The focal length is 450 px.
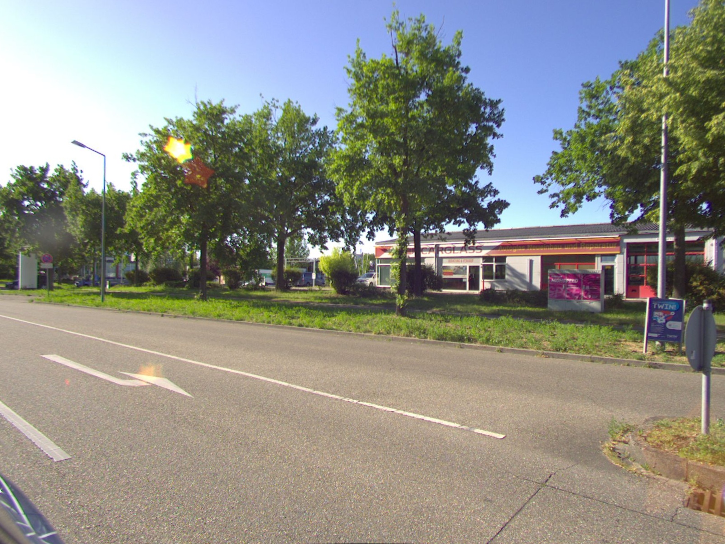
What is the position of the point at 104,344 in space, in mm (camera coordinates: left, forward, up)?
(6004, 10656, -1638)

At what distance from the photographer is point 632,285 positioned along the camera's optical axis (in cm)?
2772

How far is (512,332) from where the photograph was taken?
12.2 metres

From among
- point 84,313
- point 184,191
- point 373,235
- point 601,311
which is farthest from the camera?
point 373,235

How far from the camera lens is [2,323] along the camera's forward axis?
1538 centimetres

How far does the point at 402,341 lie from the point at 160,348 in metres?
5.93

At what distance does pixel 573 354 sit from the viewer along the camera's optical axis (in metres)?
9.63

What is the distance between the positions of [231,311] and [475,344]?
38.1 ft

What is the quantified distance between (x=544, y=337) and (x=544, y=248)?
2147cm

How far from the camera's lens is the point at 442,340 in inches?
459

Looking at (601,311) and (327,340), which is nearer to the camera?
(327,340)

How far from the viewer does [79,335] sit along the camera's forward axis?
1220 centimetres

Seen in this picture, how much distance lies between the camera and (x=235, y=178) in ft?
68.0

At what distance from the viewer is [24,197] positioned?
35574 millimetres

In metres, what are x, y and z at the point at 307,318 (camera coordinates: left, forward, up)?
(1.86, 15.43, -1.56)

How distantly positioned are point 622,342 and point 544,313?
25.4 ft

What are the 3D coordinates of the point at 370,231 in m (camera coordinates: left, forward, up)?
(-0.55, 27.72, 2.39)

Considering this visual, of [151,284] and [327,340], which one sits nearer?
[327,340]

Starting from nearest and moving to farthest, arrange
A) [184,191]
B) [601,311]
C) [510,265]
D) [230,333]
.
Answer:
[230,333], [601,311], [184,191], [510,265]

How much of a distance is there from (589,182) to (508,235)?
18.3 m

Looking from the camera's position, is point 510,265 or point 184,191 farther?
point 510,265

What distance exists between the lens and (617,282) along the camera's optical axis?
92.1 ft

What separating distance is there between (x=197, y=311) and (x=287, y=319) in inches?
222
